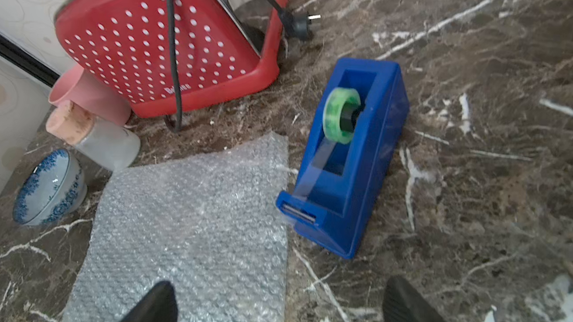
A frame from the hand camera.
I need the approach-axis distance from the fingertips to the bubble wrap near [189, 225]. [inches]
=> Close to 7.9 inches.
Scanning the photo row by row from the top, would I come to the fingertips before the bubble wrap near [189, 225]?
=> No.
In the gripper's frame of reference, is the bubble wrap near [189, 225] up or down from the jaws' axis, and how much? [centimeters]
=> Shift 16.6 centimeters down.
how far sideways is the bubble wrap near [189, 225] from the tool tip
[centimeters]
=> Should be 10.9 centimeters to the left.
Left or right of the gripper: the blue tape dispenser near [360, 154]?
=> The blue tape dispenser near [360, 154]? right.
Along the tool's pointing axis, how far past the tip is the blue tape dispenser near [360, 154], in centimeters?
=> 13.3 centimeters from the fingertips.
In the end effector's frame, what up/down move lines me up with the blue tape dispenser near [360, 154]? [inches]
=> The gripper should go 1.3 inches down.
